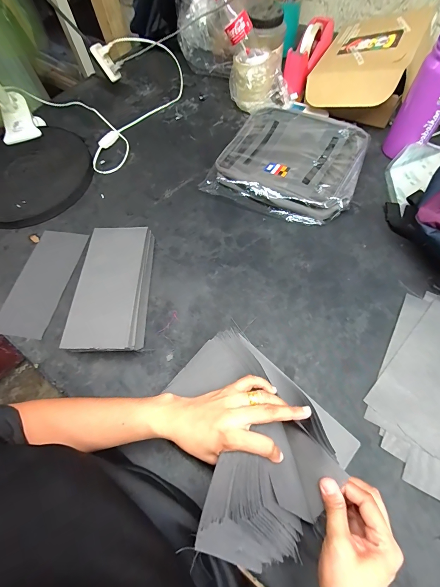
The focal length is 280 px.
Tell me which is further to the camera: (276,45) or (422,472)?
(276,45)

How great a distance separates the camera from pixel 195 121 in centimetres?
72.2

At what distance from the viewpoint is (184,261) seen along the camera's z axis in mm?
529

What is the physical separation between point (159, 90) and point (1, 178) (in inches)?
18.42

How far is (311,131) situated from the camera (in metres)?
0.59

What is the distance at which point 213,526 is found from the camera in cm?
25.7

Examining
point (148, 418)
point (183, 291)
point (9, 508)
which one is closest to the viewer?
point (9, 508)

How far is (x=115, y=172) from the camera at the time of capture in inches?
25.52

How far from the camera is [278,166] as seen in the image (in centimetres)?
56.1

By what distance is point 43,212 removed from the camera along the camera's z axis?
0.59 m

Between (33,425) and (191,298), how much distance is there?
27.3 cm

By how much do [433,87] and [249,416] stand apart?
0.63m

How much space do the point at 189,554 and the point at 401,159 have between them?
0.73 meters

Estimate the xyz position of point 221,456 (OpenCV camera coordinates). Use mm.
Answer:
(2, 174, 298)

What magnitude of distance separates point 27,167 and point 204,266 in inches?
18.71

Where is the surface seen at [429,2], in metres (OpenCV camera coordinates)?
(0.552, -0.767, 0.735)

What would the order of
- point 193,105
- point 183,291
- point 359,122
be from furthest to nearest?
point 193,105 → point 359,122 → point 183,291

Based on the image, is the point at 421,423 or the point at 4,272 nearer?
the point at 421,423

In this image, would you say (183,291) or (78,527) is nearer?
(78,527)

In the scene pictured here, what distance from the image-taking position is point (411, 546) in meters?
0.32

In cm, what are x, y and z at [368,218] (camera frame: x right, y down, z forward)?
(28.6, -14.5, 53.9)

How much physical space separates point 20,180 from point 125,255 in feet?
1.21

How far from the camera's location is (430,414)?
380mm
